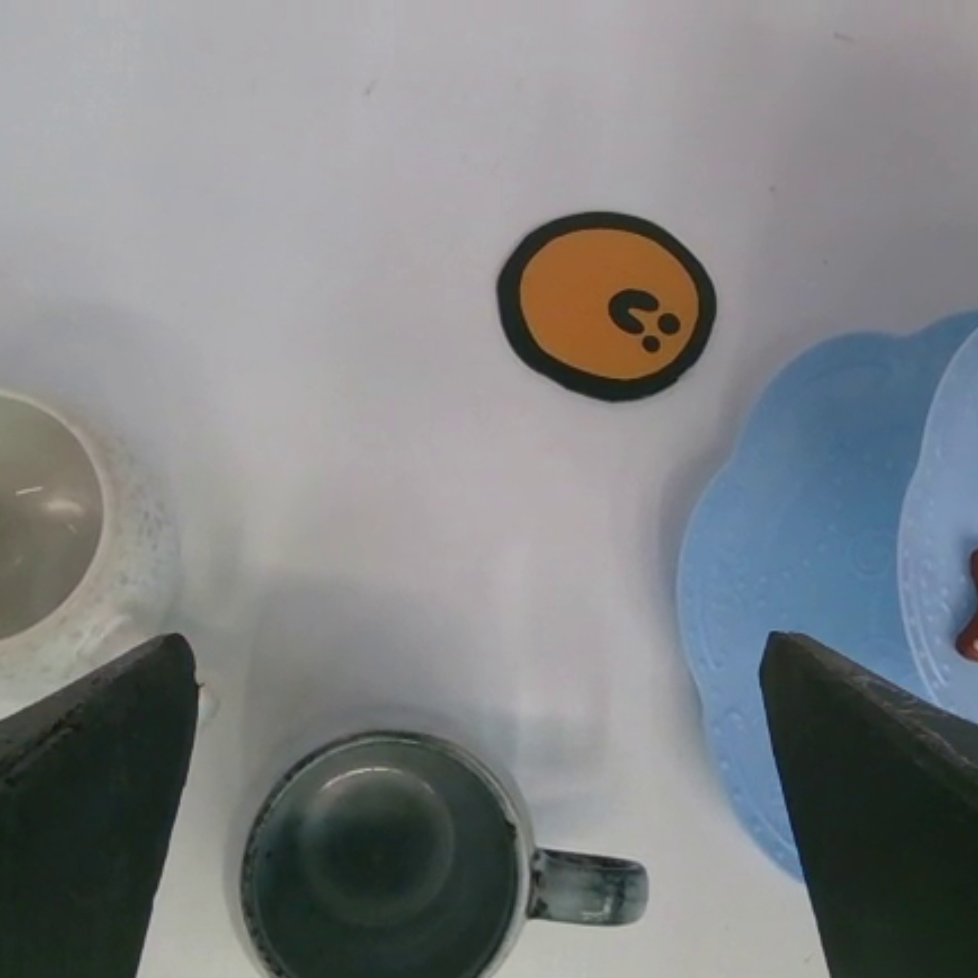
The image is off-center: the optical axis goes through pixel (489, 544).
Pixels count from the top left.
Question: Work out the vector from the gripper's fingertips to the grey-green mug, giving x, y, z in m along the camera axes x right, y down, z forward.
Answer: (-0.028, 0.100, 0.189)

